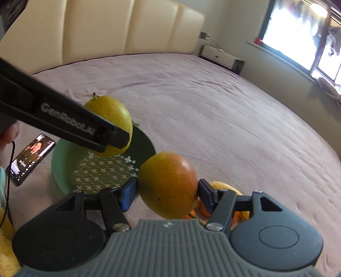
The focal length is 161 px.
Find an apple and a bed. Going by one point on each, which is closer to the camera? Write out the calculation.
Apple: at (168, 184), depth ≈ 12.1 cm
Bed: at (213, 106), depth ≈ 67.9 cm
Compare the depths: 12.1 < 67.9
Closer: apple
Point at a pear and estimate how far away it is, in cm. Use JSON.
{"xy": [114, 110], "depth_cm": 15.2}
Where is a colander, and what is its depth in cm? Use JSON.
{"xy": [64, 162], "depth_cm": 26.9}
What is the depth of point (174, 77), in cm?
85.2
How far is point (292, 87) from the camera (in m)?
1.52
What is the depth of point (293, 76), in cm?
145.4
